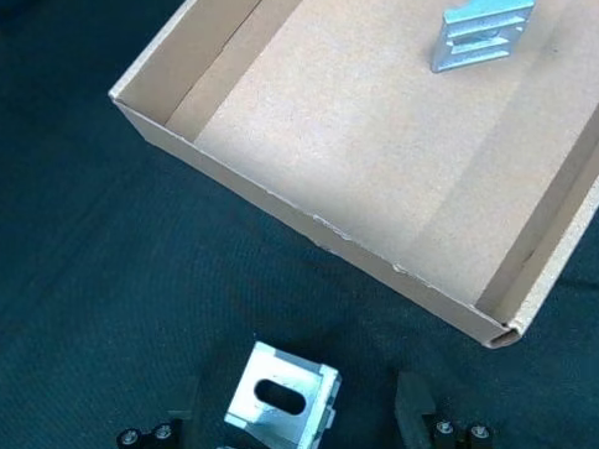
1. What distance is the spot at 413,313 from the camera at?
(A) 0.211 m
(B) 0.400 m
A
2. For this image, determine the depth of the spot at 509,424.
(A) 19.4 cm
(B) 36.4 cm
A
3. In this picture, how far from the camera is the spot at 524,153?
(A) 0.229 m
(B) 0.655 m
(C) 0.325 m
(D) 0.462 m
A
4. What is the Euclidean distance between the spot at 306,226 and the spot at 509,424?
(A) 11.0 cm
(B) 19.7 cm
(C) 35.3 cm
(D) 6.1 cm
A
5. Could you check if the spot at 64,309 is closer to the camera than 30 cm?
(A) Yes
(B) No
A
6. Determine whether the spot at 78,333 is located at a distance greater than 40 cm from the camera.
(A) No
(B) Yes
A
